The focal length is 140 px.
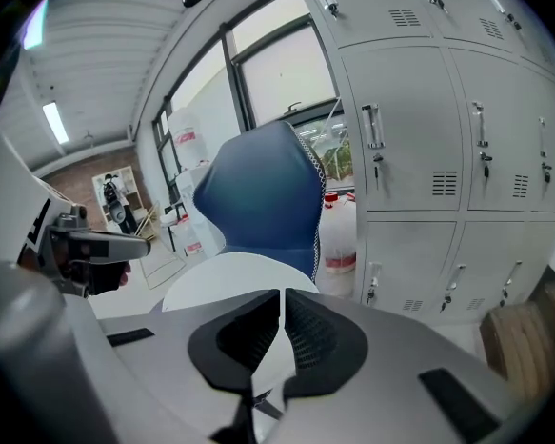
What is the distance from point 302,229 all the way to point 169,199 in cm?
361.0

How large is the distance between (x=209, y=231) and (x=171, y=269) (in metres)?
0.952

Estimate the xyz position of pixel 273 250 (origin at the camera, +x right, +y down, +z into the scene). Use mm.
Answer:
(-13, 93, 470)

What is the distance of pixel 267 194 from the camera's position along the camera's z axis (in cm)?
40.0

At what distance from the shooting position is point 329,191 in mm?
1202

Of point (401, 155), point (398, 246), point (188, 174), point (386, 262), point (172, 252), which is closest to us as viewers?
point (401, 155)

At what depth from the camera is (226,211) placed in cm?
49.5

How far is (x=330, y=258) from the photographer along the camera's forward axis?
640 mm

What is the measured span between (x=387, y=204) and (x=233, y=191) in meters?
0.462

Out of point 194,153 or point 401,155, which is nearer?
point 401,155

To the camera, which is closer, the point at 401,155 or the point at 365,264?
the point at 401,155

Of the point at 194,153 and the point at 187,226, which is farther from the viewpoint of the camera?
the point at 187,226

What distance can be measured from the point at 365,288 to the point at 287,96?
1416 millimetres

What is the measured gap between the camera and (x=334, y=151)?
1.071 m

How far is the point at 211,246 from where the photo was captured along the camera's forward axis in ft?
3.863

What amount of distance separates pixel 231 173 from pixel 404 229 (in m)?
0.552

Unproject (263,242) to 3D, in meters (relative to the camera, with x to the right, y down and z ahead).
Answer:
(-0.048, 0.069, 0.479)

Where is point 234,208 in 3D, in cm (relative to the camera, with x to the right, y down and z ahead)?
(-14.5, -4.6, 47.5)

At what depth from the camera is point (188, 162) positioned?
101.8 cm

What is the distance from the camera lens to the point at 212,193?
492 mm

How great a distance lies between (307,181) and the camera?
32.0cm

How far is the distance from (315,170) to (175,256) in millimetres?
2146

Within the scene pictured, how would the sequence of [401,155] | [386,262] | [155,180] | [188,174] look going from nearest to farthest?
1. [401,155]
2. [386,262]
3. [188,174]
4. [155,180]
